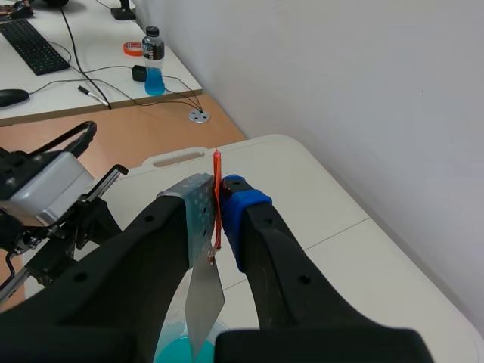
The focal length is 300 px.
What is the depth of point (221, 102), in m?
1.09
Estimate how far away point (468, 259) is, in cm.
52.3
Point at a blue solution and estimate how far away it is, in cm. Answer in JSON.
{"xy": [153, 85], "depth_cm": 104.1}
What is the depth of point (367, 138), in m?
0.62
